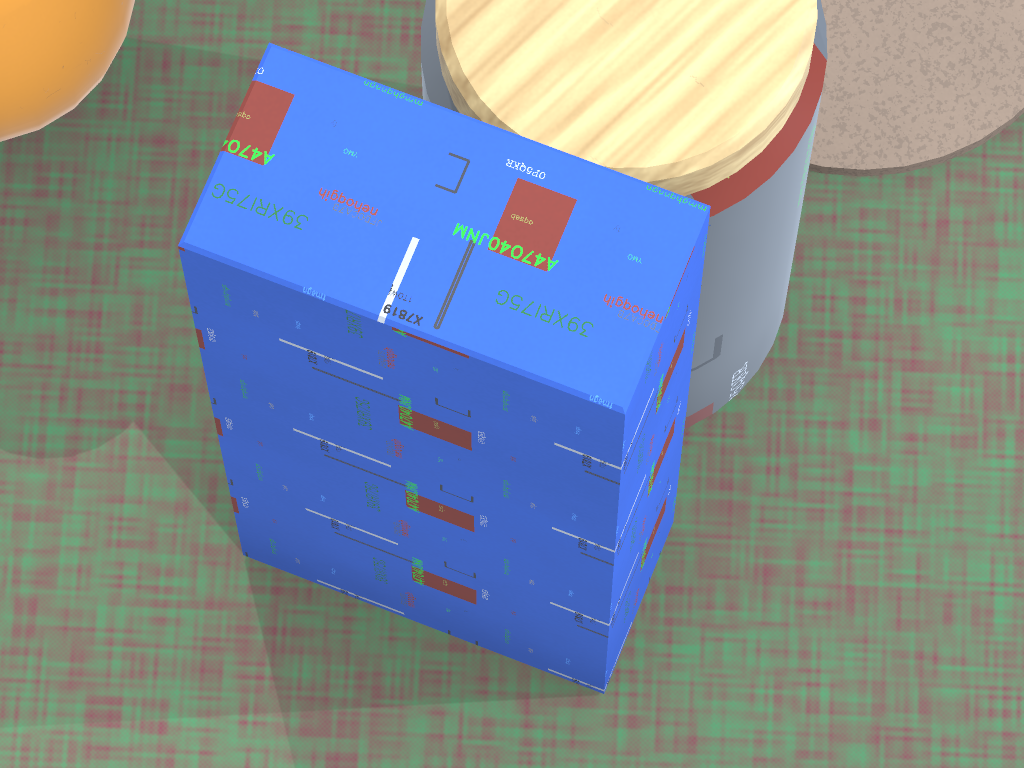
the spot at (993,328) camera depth: 92.8cm.
range to the box at (445,362): 73.9cm.
3D distance between the box at (445,362) and the spot at (978,430): 21.2cm.
distance from camera to the spot at (963,288): 93.1cm.
lens-to-spot at (785,524) distance: 91.5cm.
camera range to the spot at (141,184): 93.8cm.
the spot at (958,140) observed depth: 93.7cm.
